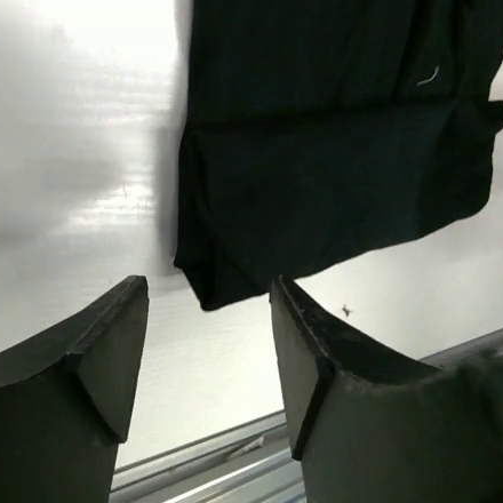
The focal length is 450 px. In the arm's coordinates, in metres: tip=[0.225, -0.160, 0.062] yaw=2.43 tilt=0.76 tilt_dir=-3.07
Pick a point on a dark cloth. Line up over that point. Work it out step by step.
Dark cloth: at (343, 125)
Spot straight below the gripper: (140, 232)
Error right in the image ≈ 0.103 m
Error up in the image ≈ 0.038 m
Image right, in the arm's axes = (cos(yaw), sin(yaw)) = (cos(2.43), sin(2.43)) = (-0.757, 0.653)
Image up, in the arm's axes = (-sin(yaw), cos(yaw)) = (-0.653, -0.757)
Move = error right · image right + error up · image up = 0.103 · (-0.757, 0.653) + 0.038 · (-0.653, -0.757) = (-0.103, 0.038) m
Target = tip + move = (0.225, -0.160) + (-0.103, 0.038) = (0.122, -0.122) m
Length of the move = √((-0.103)² + 0.038²) = 0.110 m
Lined up to begin with (within 0.02 m)? 0.110 ≥ 0.02, so no
